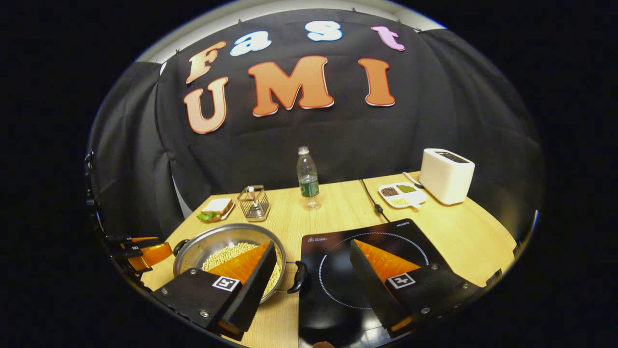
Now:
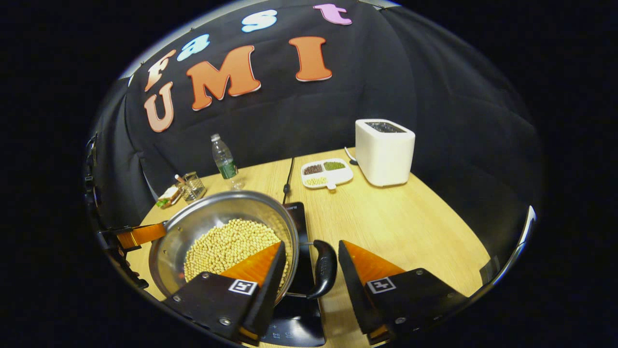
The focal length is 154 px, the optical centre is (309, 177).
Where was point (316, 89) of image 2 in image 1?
[380, 114]
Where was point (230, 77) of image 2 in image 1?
[301, 87]
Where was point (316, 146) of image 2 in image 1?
[377, 168]
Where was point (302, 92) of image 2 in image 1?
[370, 116]
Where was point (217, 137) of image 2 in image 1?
[306, 150]
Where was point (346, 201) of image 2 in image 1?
[429, 217]
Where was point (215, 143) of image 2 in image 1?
[302, 157]
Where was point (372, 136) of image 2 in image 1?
[450, 165]
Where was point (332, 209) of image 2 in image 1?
[422, 224]
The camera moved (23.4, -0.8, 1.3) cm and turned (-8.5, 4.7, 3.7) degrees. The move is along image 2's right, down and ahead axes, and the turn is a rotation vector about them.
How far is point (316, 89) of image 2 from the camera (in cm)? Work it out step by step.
Match in image 1: (380, 114)
Lens distortion: too large to triangulate
Depth ≈ 54.9 cm
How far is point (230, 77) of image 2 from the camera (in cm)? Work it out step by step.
Match in image 1: (301, 87)
Lens distortion: too large to triangulate
Depth ≈ 46.1 cm
